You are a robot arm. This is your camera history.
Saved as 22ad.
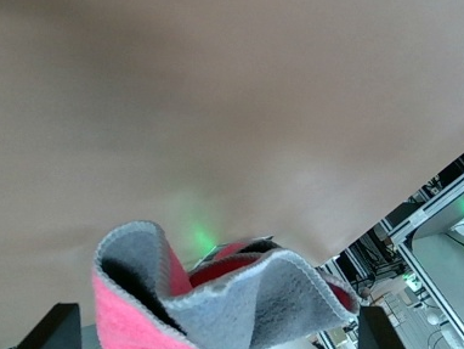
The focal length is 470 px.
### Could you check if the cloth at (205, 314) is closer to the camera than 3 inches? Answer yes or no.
no

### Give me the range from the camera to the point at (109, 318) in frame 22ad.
~9.9 inches

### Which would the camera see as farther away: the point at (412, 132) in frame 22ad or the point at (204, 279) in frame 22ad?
the point at (412, 132) in frame 22ad

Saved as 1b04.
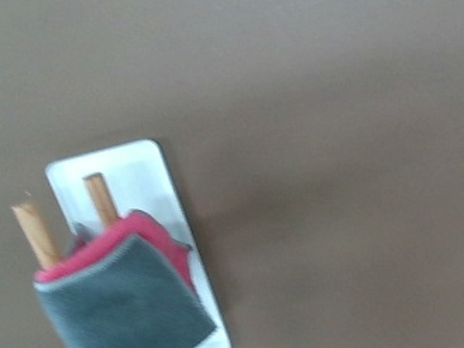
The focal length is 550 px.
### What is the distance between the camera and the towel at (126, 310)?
~17.0 inches

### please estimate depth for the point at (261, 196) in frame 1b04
~20.7 inches

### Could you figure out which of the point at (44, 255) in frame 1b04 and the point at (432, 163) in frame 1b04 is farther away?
the point at (432, 163) in frame 1b04

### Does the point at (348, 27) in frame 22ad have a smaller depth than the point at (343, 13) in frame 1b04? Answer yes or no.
no

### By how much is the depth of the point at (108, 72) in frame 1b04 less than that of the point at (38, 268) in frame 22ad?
7.4 inches

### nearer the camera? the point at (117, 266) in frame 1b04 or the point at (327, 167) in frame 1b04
the point at (117, 266) in frame 1b04

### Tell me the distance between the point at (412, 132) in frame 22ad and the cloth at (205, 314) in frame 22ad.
~37.3 inches

